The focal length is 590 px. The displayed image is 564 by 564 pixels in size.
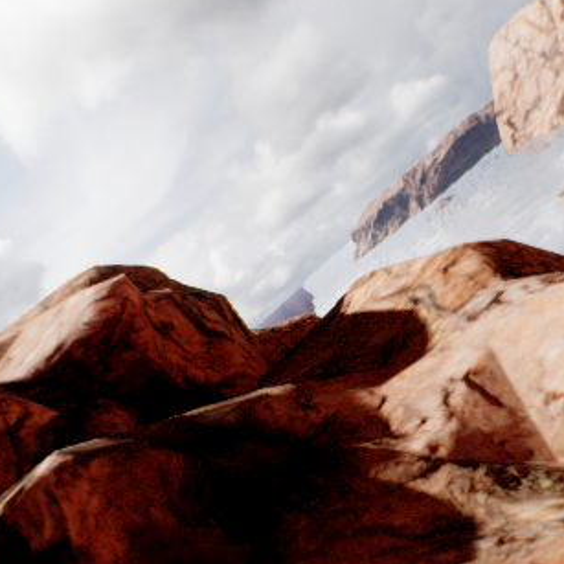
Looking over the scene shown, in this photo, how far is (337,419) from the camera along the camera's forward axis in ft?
42.9

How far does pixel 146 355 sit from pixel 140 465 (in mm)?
7248

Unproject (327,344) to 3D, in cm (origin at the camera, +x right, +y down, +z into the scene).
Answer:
(158, 216, 1923)

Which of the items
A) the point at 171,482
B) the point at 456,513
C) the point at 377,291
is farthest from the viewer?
the point at 377,291

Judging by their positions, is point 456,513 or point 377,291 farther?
point 377,291

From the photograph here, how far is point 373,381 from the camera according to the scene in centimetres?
1470

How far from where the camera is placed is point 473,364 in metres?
12.6

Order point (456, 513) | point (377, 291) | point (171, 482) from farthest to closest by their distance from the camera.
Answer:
point (377, 291)
point (171, 482)
point (456, 513)

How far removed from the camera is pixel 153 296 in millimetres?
22894

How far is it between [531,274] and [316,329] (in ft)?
28.4

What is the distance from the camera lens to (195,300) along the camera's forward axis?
77.3 ft

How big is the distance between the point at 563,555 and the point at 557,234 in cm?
6920

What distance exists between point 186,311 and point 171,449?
11094mm

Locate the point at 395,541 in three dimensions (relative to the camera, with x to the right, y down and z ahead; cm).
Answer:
(177, 405, 852)

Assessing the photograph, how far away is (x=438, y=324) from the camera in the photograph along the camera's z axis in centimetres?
1555

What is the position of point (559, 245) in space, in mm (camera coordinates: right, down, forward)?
(31461, -3933, 63985)

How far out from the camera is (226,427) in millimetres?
12647

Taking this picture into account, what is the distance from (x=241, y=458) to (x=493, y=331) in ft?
21.3

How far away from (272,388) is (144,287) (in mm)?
11357

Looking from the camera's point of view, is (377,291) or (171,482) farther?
(377,291)

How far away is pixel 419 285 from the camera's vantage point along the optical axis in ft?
58.2

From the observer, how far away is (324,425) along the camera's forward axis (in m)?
12.9
